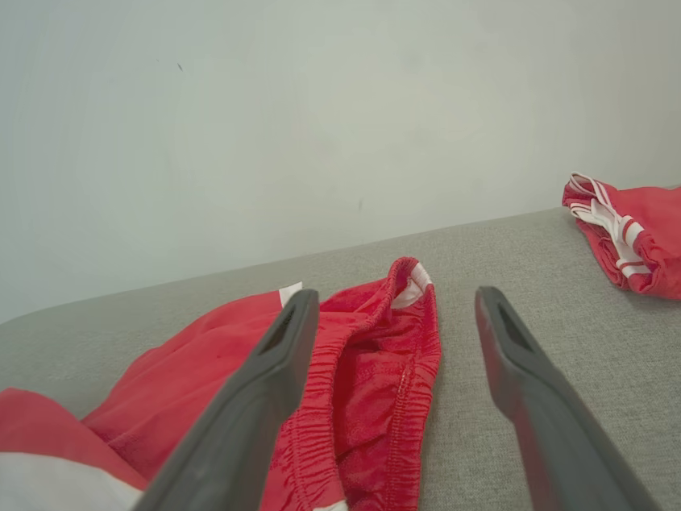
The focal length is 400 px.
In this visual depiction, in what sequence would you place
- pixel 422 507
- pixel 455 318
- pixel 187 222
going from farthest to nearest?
pixel 187 222 → pixel 455 318 → pixel 422 507

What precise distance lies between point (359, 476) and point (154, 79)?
2.054 ft

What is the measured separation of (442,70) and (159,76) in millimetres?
393

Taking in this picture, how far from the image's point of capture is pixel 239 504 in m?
0.064

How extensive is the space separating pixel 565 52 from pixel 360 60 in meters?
0.266

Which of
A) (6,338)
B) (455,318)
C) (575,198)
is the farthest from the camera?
(6,338)

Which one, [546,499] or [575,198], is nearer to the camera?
[546,499]

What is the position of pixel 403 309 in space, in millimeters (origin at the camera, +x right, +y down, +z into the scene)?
(42, 36, 256)

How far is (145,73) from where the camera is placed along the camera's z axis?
0.619 m

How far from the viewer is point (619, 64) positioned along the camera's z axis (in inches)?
18.54

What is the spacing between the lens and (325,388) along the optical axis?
179 mm

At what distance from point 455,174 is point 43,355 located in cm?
52.9

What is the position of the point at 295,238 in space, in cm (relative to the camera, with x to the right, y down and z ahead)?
(-7.1, -2.8, 67.5)

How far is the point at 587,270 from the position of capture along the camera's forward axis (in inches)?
10.76

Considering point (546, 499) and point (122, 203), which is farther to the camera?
point (122, 203)

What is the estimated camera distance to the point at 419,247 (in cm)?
40.8

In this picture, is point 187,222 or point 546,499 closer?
point 546,499

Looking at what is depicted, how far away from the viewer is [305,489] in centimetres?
15.3

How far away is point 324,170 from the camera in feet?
2.024

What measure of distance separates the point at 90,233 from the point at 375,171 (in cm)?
51.2

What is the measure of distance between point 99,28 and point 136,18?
0.193 ft

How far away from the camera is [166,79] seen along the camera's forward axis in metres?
0.616

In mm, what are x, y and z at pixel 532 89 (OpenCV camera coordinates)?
(256, -223, 508)
